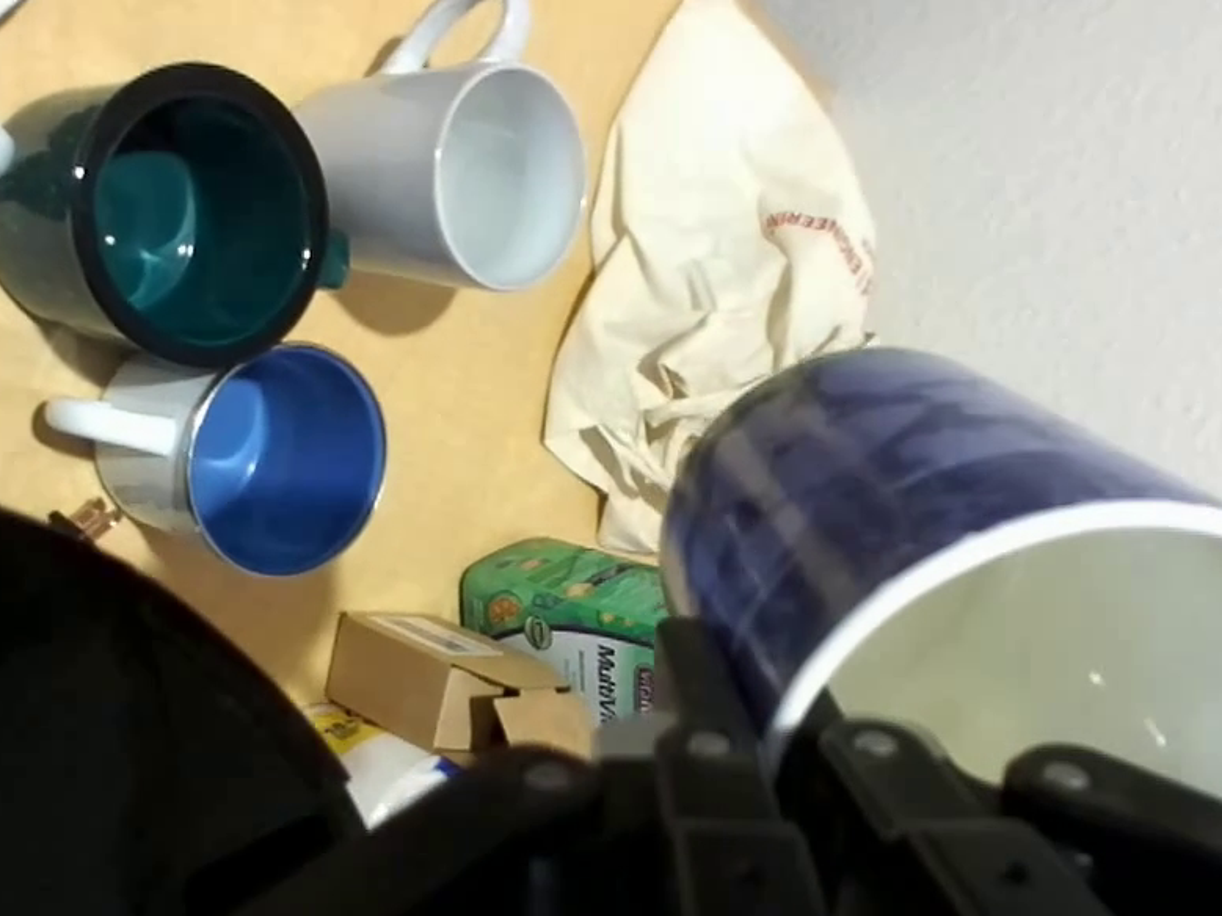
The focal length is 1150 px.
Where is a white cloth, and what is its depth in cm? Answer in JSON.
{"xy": [730, 225], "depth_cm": 79.7}
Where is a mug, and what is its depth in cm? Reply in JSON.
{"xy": [1092, 574], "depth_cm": 18.2}
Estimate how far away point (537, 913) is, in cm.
12.1
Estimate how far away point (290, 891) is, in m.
0.102
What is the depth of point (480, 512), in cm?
74.4
